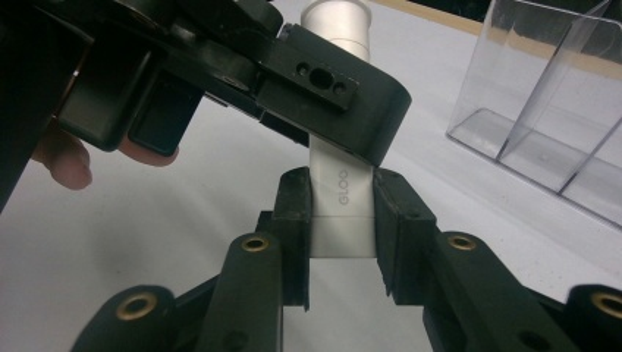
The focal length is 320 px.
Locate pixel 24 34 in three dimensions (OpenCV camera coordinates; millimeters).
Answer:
(-79, -39, 87)

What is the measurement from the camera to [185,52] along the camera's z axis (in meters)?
0.079

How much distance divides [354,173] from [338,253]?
0.021m

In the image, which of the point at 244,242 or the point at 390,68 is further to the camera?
the point at 390,68

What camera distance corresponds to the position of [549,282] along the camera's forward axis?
0.163m

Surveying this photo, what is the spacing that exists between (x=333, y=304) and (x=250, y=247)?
0.352 feet

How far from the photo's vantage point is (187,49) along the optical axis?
0.078 m

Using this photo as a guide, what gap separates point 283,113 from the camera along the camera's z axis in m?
0.084

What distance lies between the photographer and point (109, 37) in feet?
0.288

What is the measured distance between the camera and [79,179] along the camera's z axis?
0.125 metres

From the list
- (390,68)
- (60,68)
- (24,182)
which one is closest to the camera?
(60,68)

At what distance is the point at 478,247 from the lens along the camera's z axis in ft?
0.220

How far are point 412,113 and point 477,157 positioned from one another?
65 mm

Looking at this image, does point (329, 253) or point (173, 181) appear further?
point (173, 181)

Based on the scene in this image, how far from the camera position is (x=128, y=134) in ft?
0.378

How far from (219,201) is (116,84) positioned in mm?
125

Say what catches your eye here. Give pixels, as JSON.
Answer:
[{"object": "clear box", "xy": [542, 110]}]

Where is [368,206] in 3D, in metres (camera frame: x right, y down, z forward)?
(0.016, 0.008, 0.086)
